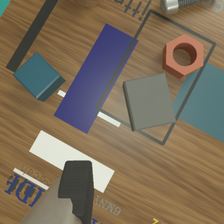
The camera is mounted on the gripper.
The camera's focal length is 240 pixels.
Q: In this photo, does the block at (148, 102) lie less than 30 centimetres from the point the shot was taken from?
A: Yes
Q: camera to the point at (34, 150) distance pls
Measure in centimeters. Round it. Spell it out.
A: Twenty-two centimetres
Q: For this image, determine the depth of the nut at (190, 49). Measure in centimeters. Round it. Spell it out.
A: Twenty-one centimetres
